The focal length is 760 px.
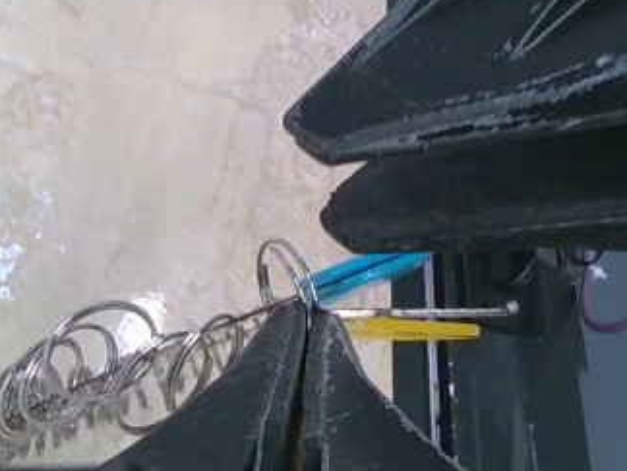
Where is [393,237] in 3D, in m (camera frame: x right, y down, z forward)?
(0.015, 0.000, 0.141)

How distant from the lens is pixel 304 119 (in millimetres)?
123

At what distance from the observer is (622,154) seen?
0.444 feet

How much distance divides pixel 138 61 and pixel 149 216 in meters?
0.10

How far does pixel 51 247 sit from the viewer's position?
0.38m

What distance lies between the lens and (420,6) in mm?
128

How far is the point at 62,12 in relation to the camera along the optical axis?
438mm

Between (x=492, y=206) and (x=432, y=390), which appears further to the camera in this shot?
(x=432, y=390)

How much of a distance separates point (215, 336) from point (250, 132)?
0.14 metres

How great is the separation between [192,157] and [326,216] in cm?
30.9

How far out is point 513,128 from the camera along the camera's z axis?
0.375ft

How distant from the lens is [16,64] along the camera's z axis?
1.345 ft

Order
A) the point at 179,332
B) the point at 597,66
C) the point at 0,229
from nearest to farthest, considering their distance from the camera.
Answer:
the point at 597,66 < the point at 0,229 < the point at 179,332

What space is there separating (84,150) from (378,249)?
0.30m

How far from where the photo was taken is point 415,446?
0.08 meters

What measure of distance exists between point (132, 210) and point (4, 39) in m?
0.12

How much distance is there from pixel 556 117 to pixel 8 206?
325 mm

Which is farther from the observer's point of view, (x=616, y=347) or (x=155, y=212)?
(x=616, y=347)

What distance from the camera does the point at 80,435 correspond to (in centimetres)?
35.4

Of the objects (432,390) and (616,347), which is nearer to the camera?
(432,390)

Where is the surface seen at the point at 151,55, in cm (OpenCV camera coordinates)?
(-9.8, -11.0, 45.9)

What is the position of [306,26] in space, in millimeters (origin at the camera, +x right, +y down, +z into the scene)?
(-5, -152, 541)

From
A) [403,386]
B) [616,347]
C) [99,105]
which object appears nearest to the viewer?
[99,105]
